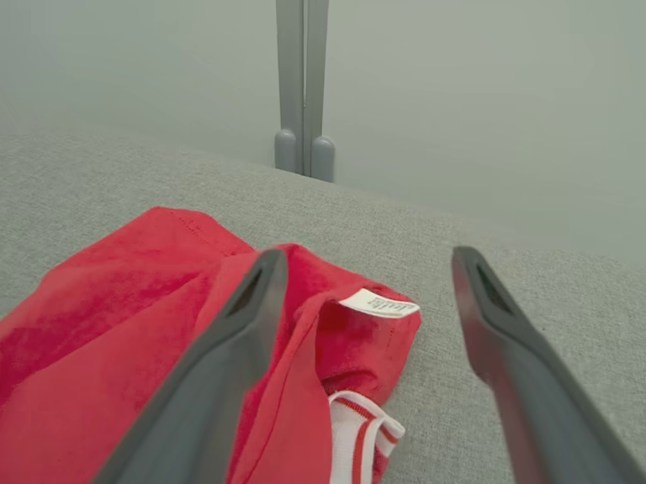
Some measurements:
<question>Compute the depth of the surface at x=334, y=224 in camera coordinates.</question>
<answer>0.334 m.</answer>
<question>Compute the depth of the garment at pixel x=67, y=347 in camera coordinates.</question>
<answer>0.205 m.</answer>
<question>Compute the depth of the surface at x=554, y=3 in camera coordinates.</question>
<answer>0.469 m.</answer>
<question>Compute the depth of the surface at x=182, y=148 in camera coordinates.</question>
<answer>0.434 m.</answer>
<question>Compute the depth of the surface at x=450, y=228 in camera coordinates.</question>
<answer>0.346 m.</answer>
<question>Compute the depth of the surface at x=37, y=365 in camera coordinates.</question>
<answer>0.198 m.</answer>
